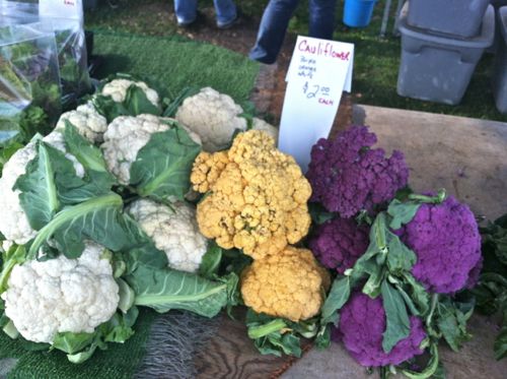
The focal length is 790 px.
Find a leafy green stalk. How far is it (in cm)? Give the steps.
Pixel: (179, 291)
Edge pixels: (127, 281), (229, 297)
Apparent size = √((229 − 127)² + (297 − 281)²) = 103 px
Physical size ≈ 14.4 cm
Depth = focal length × physical size / apparent size = 790 × 14.4 / 103 = 110.4 cm
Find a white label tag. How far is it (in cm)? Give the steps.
Pixel: (313, 93)
Edge pixels: (294, 156), (330, 41)
Apparent size = √((330 − 294)² + (156 − 41)²) = 121 px
Physical size ≈ 18.8 cm
Depth = focal length × physical size / apparent size = 790 × 18.8 / 121 = 122.7 cm
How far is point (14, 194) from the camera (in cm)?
106.8
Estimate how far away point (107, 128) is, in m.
1.169
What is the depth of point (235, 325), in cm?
113.7
